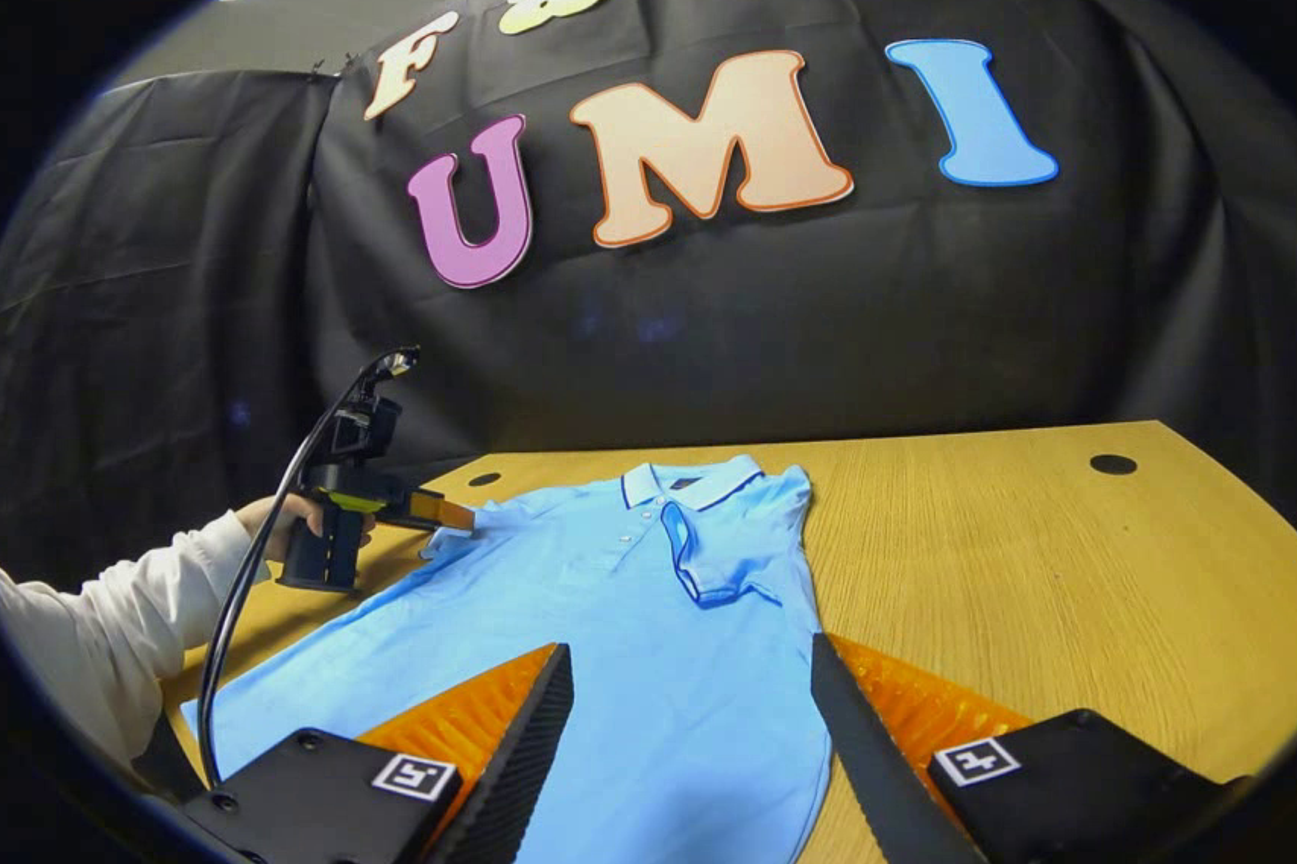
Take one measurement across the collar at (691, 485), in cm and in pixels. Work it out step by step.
True size ≈ 14.7 cm
Edge pixels: (623, 491), (750, 480)
Apparent size = sqrt((750 - 623)^2 + (491 - 480)^2) = 127 px
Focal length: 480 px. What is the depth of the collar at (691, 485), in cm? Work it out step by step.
Distance = focal length * true size / apparent size = 480 * 14.7 / 127 = 55.6 cm
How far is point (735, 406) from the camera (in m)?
0.688
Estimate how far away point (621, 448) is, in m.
0.778
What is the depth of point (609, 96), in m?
0.547
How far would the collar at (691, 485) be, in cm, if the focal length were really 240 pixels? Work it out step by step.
Distance = focal length * true size / apparent size = 240 * 14.7 / 127 = 27.8 cm
